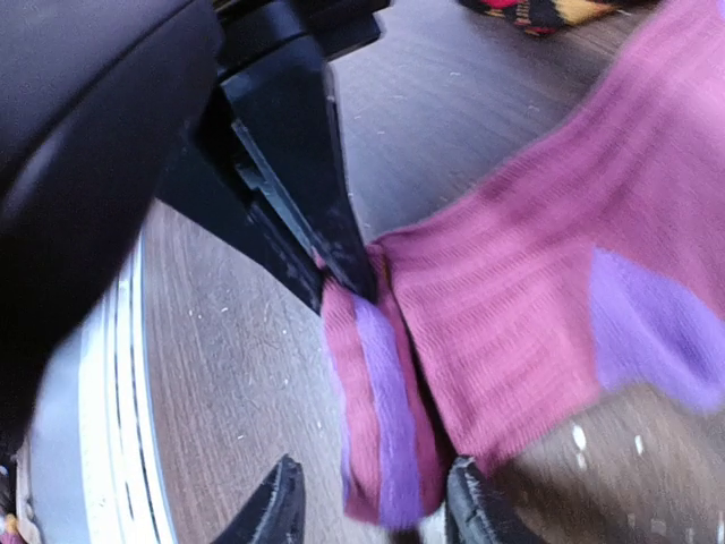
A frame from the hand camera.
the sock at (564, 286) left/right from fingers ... 5.0 cm to the right
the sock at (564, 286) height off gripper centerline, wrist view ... 4.6 cm up
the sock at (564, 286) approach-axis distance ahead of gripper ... 2.0 cm
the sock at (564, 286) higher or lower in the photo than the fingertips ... higher
